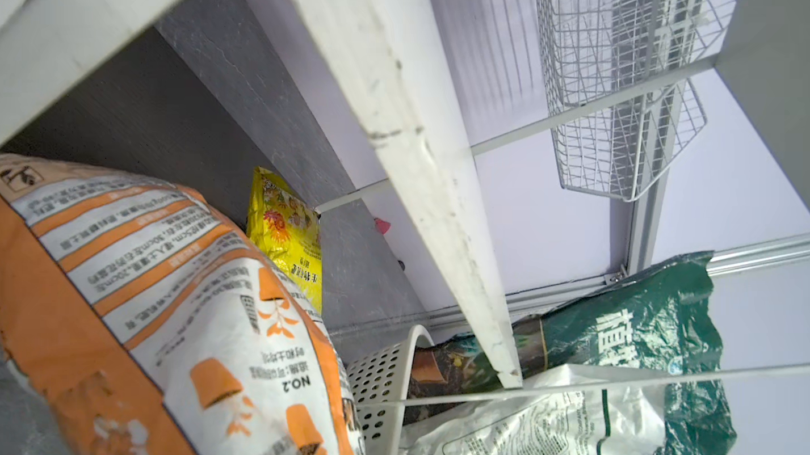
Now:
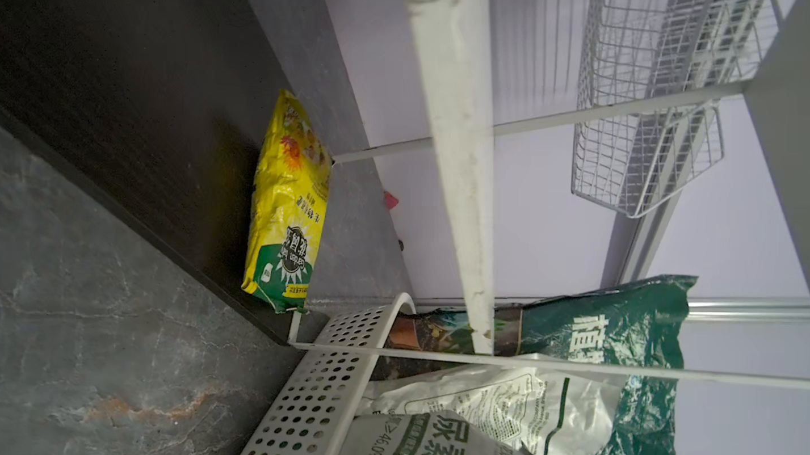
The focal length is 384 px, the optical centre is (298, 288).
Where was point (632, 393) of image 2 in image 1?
[674, 381]
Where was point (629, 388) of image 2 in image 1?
[670, 377]
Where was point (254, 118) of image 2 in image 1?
[233, 198]
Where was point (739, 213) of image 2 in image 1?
[734, 163]
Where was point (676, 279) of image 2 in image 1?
[692, 257]
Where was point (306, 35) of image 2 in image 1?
[269, 98]
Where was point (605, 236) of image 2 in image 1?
[604, 217]
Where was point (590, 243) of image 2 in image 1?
[590, 223]
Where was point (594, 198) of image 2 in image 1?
[585, 189]
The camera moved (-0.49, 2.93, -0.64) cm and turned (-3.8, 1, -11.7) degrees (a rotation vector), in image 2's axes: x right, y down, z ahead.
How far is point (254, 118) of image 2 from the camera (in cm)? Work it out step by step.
Same point in image 1: (233, 198)
Lens distortion: small, but non-square pixels can throw off triangulation
Depth ~ 30.1 cm
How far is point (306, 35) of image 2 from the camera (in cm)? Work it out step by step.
Same point in image 1: (269, 98)
Lens distortion: small, but non-square pixels can throw off triangulation
Depth ~ 39.9 cm
